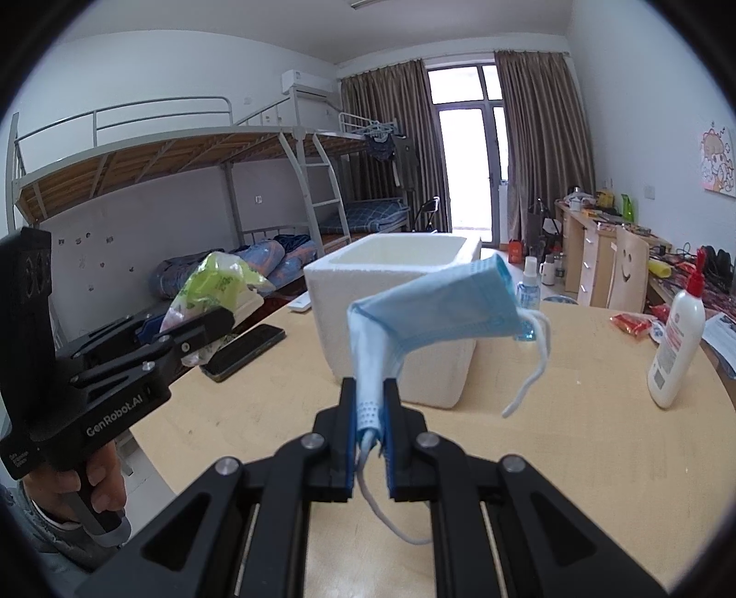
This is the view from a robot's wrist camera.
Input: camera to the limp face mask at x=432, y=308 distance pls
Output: About 5.1 in
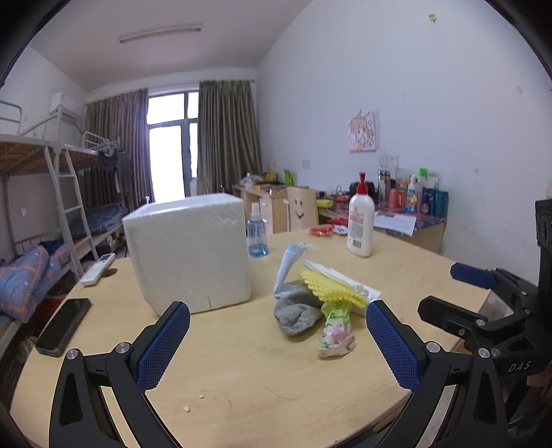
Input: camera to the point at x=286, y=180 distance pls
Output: About 103.3 in
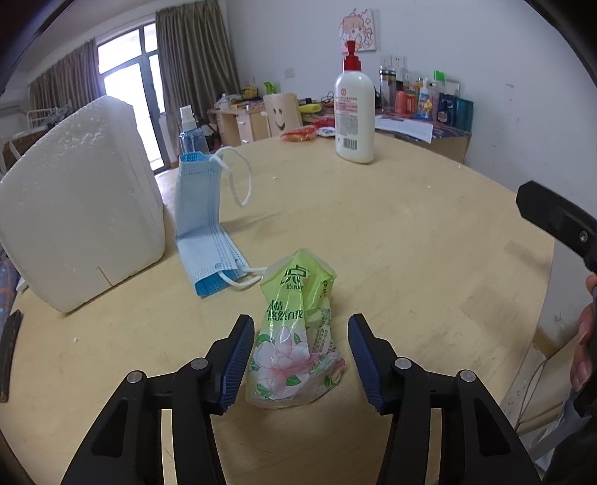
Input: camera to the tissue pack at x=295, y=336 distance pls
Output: About 3.6 in
